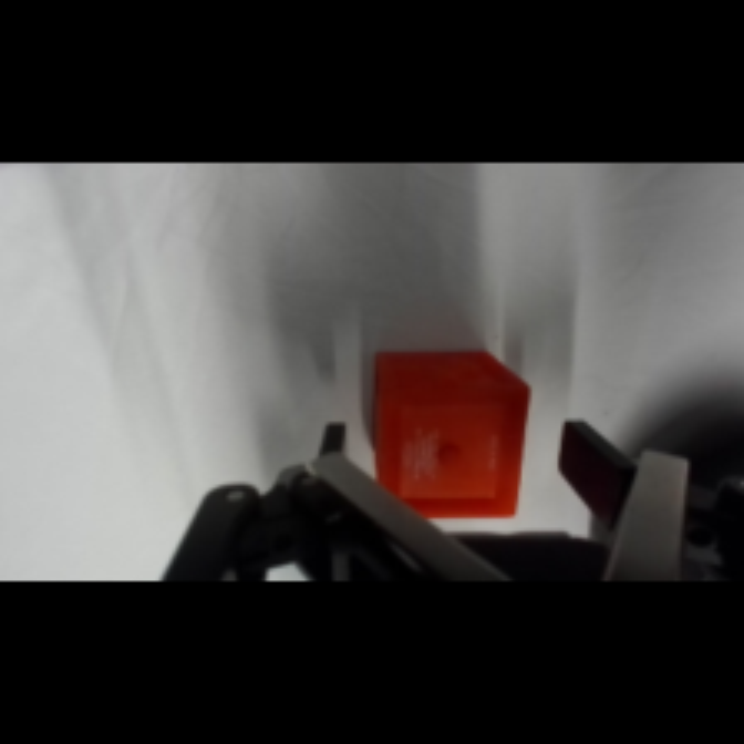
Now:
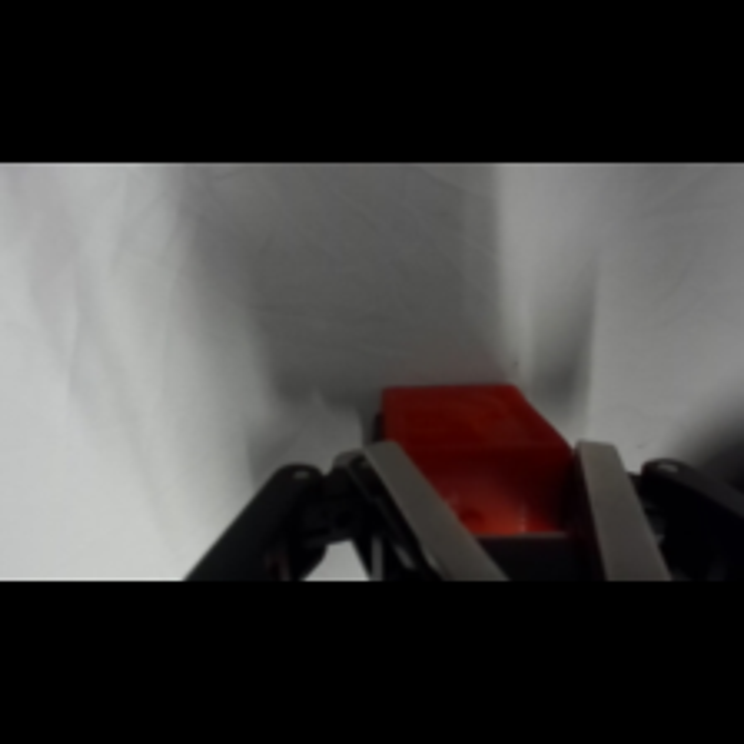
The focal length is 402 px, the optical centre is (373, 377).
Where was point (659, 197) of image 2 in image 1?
[620, 193]
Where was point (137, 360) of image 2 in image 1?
[174, 330]
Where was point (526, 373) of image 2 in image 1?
[508, 345]
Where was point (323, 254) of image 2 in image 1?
[334, 239]
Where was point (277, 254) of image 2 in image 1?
[295, 239]
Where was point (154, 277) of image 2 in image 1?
[190, 258]
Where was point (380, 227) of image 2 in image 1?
[383, 217]
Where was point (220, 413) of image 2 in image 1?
[243, 377]
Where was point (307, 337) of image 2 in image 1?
[319, 311]
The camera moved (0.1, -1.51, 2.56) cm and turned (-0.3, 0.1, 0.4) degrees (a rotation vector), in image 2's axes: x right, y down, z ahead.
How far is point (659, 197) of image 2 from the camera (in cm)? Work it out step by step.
Match in image 1: (620, 193)
Lens distortion: small
Without the rotation = (620, 193) rotated by (0.3, -0.1, -0.4) degrees = (618, 189)
Shift in x = 618 − 659 = -41 px
Pixels from centre = 618 − 373 = 245 px
Depth = (focal length × move right − pixels from centre × move ahead) ÷ shift = (402 × 0.1 − 245 × 2.56) ÷ (-41) = (40.2 − 627.2) ÷ (-41) = -587 ÷ (-41) = 14.3 cm
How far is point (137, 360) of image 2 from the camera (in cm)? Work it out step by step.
Match in image 1: (174, 330)
Lens distortion: small
Without the rotation = (174, 330) rotated by (0.3, -0.1, -0.4) degrees = (173, 329)
Shift in x = 173 − 137 = 36 px
Pixels from centre = 173 − 373 = -200 px
Depth = (focal length × move right − pixels from centre × move ahead) ÷ shift = (402 × 0.1 − (-200) × 2.56) ÷ 36 = (40.2 − (-512)) ÷ 36 = 552.2 ÷ 36 = 15.3 cm
